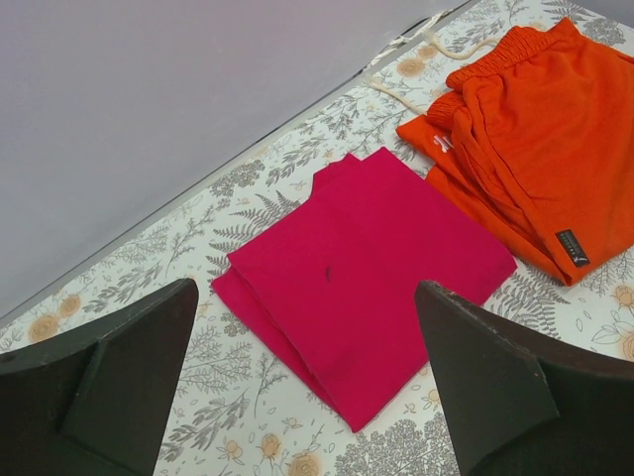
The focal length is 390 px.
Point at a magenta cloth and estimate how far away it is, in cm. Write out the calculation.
Position in the image: (322, 287)
Endpoints: (279, 359), (440, 193)
Size in the image = √((440 - 279)² + (359 - 193)²) = 231 px
Real size ≈ 25.3 cm
Distance = focal length × real size / size in the image = 390 × 25.3 / 231 = 42.7 cm
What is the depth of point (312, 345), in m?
0.379
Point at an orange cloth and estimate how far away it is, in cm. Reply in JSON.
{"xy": [529, 139], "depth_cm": 43.2}
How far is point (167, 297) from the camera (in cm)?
12.2
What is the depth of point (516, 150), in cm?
43.2
